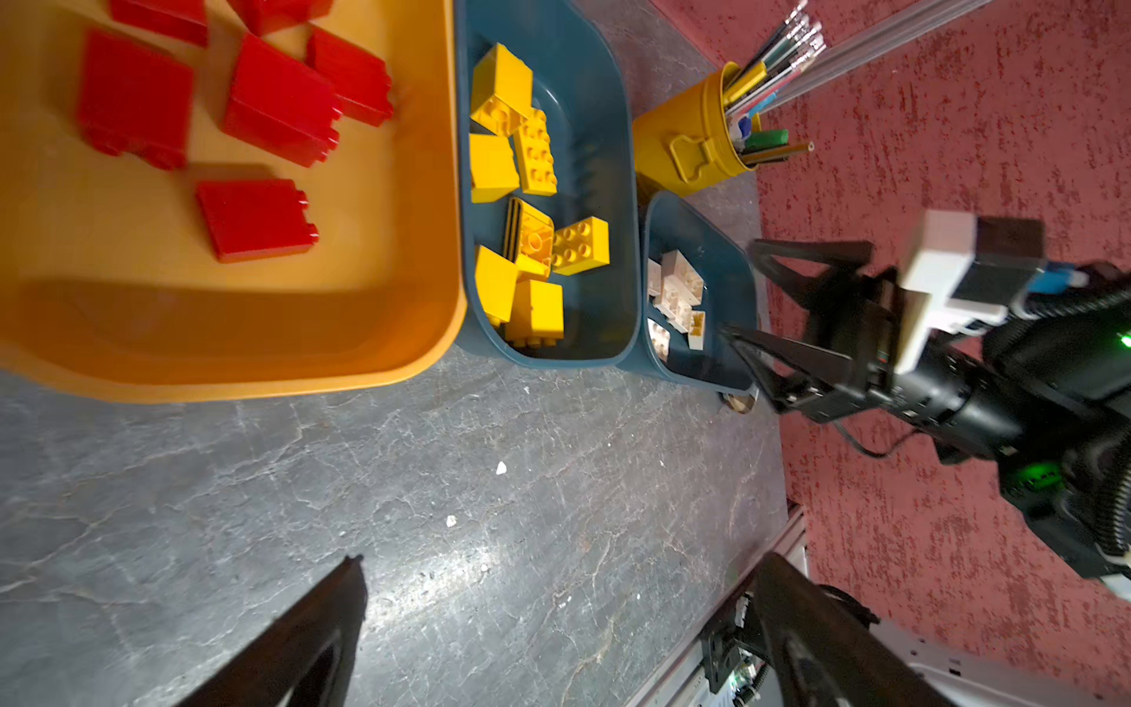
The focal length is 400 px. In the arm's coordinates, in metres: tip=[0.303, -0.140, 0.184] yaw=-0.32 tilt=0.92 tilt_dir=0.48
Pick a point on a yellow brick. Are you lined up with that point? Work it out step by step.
Yellow brick: at (583, 239)
Going straight down, the gripper lands at: (340, 484)
Offset right in the image ≈ 0.154 m
Offset up in the image ≈ 0.166 m
Image right, in the arm's axes = (cos(yaw), sin(yaw)) = (cos(-0.32), sin(-0.32)) = (0.949, -0.315)
Image up, in the arm's axes = (-sin(yaw), cos(yaw)) = (0.315, 0.949)
Move = offset right × image right + offset up × image up = 0.154 × (0.949, -0.315) + 0.166 × (0.315, 0.949) = (0.198, 0.109) m
New position = tip + move = (0.303, -0.140) + (0.198, 0.109) = (0.501, -0.031) m
Length of the move = √(0.198² + 0.109²) = 0.226 m
Lined up (within 0.02 m)? 0.226 ≥ 0.02, so no
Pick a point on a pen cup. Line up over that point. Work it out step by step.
Pen cup: at (681, 138)
Going straight down, the gripper lands at: (340, 484)
Offset right in the image ≈ 0.245 m
Offset up in the image ≈ 0.272 m
Image right, in the arm's axes = (cos(yaw), sin(yaw)) = (cos(-0.32), sin(-0.32)) = (0.949, -0.315)
Image up, in the arm's axes = (-sin(yaw), cos(yaw)) = (0.315, 0.949)
Move = offset right × image right + offset up × image up = 0.245 × (0.949, -0.315) + 0.272 × (0.315, 0.949) = (0.318, 0.181) m
New position = tip + move = (0.303, -0.140) + (0.318, 0.181) = (0.621, 0.041) m
Length of the move = √(0.318² + 0.181²) = 0.366 m
Lined up before moving (within 0.02 m)? 0.366 ≥ 0.02, so no
